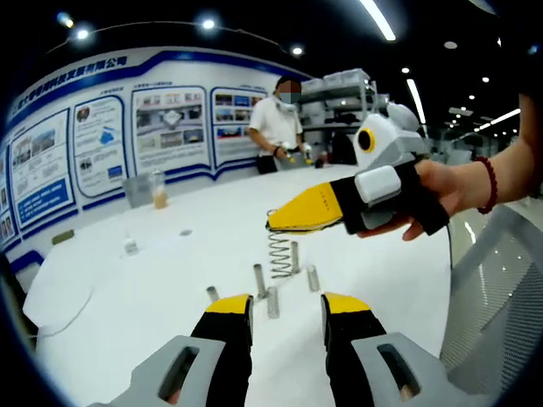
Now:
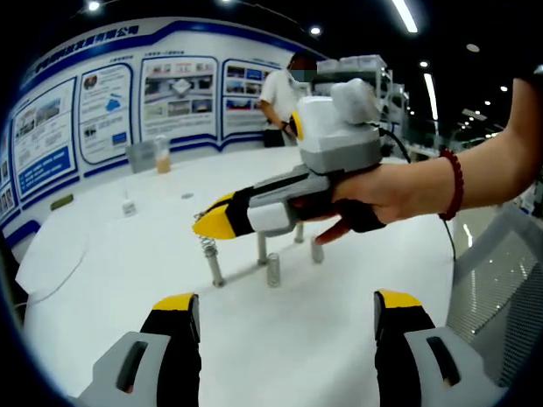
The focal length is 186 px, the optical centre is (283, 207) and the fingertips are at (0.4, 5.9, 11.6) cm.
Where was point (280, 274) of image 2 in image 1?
[279, 306]
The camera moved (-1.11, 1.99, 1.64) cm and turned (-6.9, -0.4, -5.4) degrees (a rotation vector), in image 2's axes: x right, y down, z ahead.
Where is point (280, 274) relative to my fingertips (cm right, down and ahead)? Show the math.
Same point in image 1: (279, 306)
Lens distortion: small
Without the rotation = (279, 306) rotated by (6.9, 0.4, 5.4) degrees = (273, 278)
Disparity in x = 273 - 280 = -7 px, too small to triangulate
Depth by eye ≈ 23.4 cm
Right of the camera ≈ -0.4 cm
Down from the camera ≈ 8.9 cm
From the fingertips = (right, down, depth) - fingertips = (-0.4, 8.9, 23.4) - (0.4, 5.9, 11.6) = (-0.8, 3.0, 11.8) cm
Is that point where the fingertips would close? no
